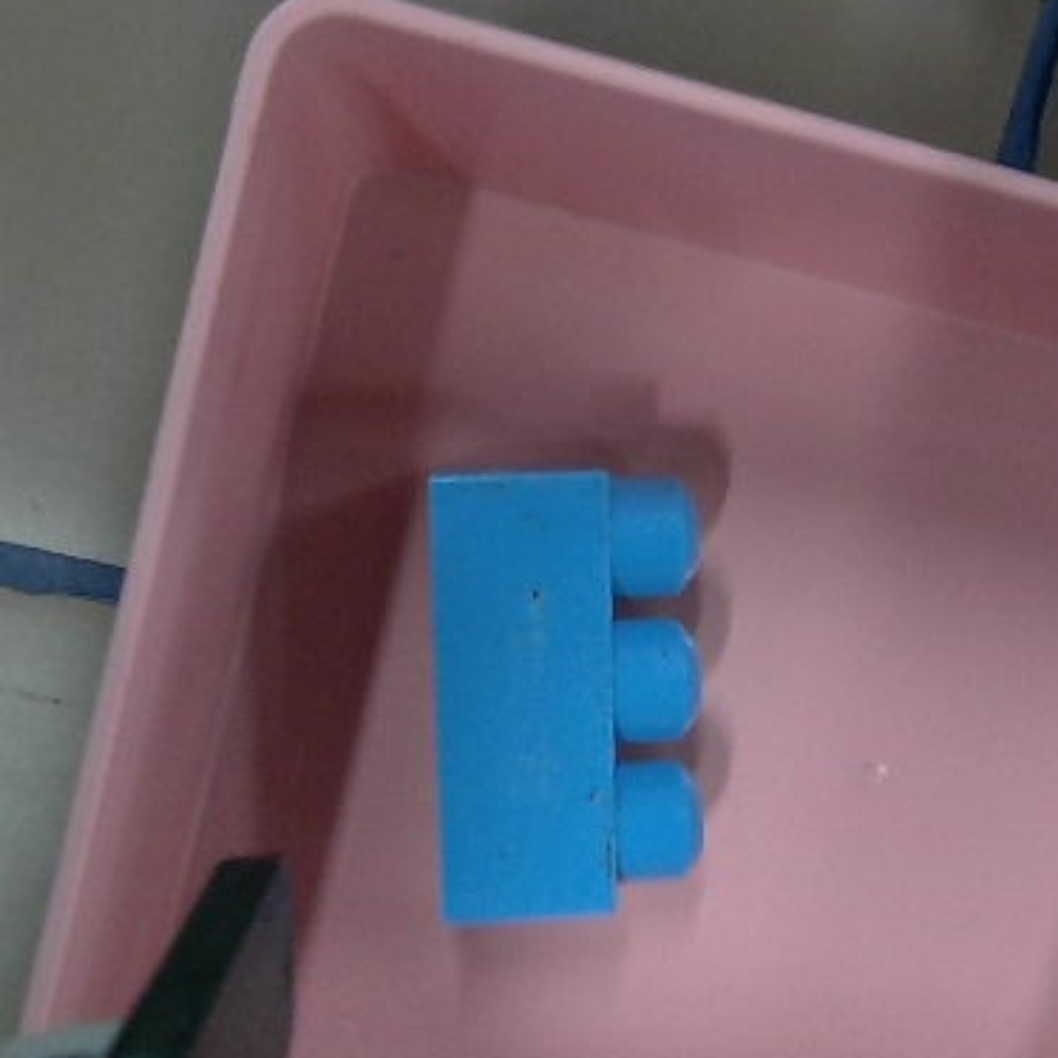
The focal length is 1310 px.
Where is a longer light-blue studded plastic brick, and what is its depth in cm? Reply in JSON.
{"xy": [548, 679], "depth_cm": 28.3}
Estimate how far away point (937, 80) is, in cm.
33.5
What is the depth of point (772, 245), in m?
0.31
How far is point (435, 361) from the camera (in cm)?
31.8
